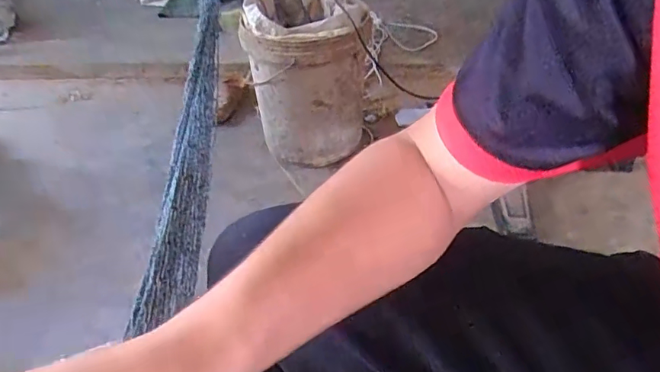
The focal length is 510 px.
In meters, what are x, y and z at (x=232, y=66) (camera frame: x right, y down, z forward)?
(-0.316, -0.384, 1.631)

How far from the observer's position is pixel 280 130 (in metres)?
1.266

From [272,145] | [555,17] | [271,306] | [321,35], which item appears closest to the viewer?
[271,306]

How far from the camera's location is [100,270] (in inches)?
46.30

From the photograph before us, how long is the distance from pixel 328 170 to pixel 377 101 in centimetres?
41.3

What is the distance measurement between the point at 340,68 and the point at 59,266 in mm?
783

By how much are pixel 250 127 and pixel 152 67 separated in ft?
1.945

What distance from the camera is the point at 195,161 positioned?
776mm

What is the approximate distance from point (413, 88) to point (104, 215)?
1.011 metres

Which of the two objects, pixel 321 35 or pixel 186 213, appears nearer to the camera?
pixel 186 213

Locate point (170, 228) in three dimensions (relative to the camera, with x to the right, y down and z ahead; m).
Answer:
(-0.219, 0.058, 0.699)

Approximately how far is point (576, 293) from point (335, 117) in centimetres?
89.1

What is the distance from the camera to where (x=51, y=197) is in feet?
4.340

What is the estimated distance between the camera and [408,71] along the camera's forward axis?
5.405 ft

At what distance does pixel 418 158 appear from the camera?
358 mm

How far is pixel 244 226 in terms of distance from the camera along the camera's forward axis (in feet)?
1.430

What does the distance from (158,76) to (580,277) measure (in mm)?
1712

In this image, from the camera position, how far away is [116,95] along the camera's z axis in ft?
5.974

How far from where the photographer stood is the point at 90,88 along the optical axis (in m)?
1.778

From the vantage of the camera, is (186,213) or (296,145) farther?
(296,145)

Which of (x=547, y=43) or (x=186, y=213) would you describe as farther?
(x=186, y=213)

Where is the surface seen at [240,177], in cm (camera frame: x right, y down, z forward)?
(-22.1, -2.0, 125.4)

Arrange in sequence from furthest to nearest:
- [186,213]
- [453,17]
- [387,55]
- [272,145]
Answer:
[453,17], [387,55], [272,145], [186,213]
